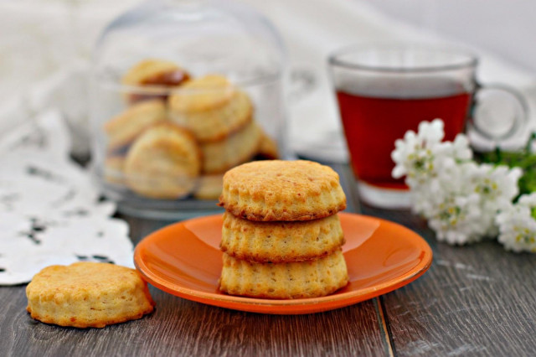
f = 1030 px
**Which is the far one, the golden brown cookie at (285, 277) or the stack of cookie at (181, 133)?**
The stack of cookie, I'd say.

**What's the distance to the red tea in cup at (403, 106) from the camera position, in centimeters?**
The red tea in cup at (403, 106) sits about 62.2 centimeters away.

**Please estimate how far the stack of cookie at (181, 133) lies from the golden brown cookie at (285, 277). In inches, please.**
About 6.9 inches apart.

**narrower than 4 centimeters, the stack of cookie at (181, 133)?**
Nope

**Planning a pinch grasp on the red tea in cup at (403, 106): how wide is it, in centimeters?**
Approximately 9.4 centimeters.

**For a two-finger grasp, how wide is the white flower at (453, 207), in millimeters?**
Around 42 millimeters across.

